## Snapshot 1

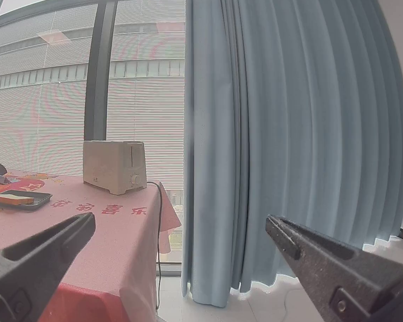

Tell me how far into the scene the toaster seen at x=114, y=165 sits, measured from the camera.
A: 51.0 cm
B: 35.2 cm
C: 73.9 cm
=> A: 51.0 cm
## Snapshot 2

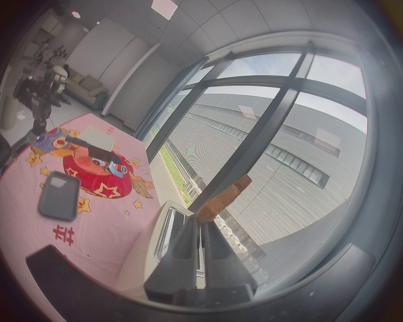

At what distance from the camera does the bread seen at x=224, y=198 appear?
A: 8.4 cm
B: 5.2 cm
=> A: 8.4 cm
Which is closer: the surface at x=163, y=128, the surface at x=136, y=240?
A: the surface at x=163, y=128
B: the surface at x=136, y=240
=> B: the surface at x=136, y=240
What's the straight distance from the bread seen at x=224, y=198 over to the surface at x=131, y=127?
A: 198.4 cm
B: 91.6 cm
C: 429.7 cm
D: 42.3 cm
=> C: 429.7 cm
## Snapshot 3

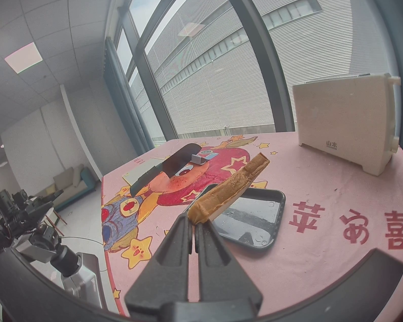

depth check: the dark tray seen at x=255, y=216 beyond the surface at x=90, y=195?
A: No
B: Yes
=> A: No
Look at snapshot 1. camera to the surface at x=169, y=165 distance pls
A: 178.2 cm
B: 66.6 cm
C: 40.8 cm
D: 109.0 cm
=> D: 109.0 cm
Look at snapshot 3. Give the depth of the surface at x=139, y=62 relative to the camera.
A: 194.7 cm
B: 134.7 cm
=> B: 134.7 cm
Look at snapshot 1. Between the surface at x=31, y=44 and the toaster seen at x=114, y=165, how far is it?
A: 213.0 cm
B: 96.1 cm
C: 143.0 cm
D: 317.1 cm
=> C: 143.0 cm
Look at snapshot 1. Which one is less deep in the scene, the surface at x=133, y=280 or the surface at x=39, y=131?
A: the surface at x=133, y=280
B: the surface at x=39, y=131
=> A: the surface at x=133, y=280
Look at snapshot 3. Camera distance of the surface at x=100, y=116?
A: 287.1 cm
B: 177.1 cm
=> A: 287.1 cm
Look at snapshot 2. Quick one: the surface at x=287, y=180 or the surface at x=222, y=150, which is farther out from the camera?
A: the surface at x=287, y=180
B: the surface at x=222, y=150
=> B: the surface at x=222, y=150
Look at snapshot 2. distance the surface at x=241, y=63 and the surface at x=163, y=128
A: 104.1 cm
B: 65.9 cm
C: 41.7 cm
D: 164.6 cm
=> D: 164.6 cm
